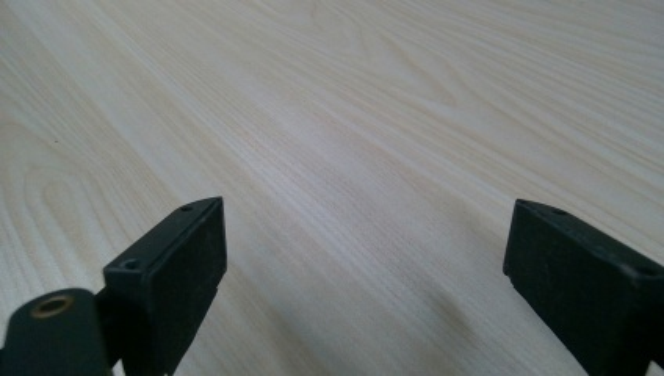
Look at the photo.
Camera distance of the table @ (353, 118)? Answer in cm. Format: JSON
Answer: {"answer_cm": 17}
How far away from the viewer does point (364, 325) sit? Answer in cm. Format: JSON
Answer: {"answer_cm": 12}
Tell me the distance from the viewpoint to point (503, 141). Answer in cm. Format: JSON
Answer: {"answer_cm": 16}
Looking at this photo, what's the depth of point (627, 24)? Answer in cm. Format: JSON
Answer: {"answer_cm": 22}
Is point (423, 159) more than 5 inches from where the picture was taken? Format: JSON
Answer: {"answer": true}
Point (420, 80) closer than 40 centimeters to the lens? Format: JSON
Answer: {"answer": true}
